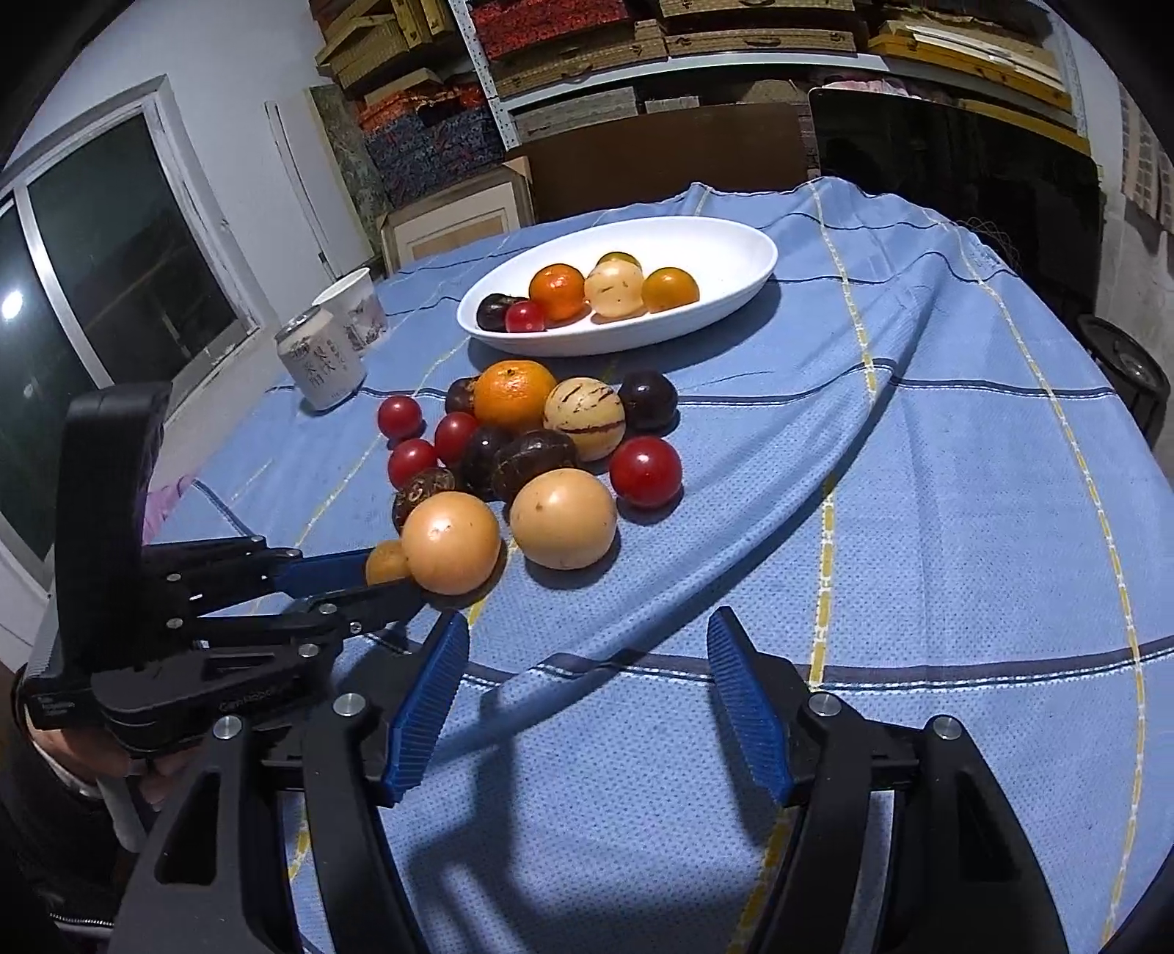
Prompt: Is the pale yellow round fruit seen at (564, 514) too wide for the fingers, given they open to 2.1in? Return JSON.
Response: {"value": false}

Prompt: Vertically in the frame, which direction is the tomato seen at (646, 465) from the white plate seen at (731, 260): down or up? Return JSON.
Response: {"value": "down"}

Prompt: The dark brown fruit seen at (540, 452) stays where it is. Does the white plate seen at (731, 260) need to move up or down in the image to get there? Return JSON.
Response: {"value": "down"}

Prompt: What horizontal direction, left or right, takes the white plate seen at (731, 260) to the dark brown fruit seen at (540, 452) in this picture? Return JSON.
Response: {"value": "left"}

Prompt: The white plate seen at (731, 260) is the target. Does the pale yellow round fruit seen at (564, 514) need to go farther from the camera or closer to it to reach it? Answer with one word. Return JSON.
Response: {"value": "farther"}

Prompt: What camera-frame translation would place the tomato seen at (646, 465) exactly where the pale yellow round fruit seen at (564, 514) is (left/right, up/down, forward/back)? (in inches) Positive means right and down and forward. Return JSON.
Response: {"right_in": -1.2, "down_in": 0.7, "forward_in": -0.8}

